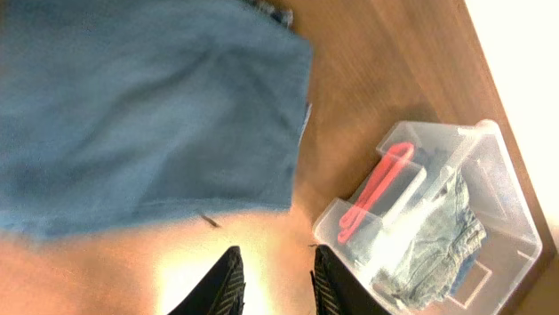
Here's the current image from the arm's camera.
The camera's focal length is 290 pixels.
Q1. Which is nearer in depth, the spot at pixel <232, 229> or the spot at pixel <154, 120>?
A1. The spot at pixel <154, 120>.

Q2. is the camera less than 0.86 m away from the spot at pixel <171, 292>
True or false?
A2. True.

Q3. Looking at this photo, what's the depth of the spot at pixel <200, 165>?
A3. 0.300 m.

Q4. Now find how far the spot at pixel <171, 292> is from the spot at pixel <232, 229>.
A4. 0.111 m.

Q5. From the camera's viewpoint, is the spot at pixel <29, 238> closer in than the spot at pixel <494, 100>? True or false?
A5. True.

